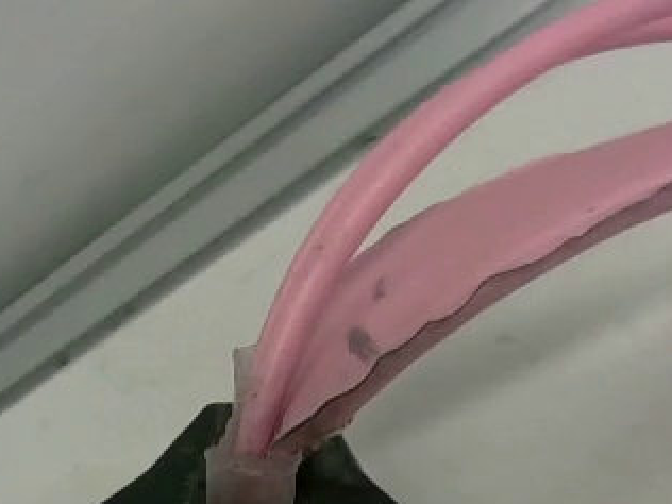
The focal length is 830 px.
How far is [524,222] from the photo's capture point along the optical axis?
0.103 meters

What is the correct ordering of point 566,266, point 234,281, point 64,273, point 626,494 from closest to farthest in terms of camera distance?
point 626,494, point 566,266, point 234,281, point 64,273

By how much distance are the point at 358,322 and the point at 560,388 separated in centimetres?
22.3

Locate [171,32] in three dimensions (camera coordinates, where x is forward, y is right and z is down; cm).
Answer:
(35.9, -7.0, -9.2)

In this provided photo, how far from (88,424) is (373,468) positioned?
0.483 ft

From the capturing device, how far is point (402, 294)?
4.05 inches

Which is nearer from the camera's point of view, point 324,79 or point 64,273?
point 324,79

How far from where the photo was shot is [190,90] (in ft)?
1.286

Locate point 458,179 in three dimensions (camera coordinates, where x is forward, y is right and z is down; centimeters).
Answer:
(34.1, 4.9, -2.8)

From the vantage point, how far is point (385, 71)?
1.256 ft

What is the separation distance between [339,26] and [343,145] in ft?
0.193

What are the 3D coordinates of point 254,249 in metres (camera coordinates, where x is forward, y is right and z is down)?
(0.373, -0.037, -0.001)

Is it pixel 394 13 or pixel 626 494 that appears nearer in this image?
pixel 626 494

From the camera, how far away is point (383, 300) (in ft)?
0.339

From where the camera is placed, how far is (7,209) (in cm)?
40.2

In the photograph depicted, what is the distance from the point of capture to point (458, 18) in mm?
373

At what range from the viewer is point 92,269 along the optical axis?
1.408 feet

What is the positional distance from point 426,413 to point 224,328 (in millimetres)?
101

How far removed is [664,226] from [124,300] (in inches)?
9.92

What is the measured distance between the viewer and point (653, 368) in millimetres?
296

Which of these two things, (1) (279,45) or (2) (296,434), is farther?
(1) (279,45)

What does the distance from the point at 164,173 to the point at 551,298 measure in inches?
8.38

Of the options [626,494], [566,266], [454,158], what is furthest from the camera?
[454,158]
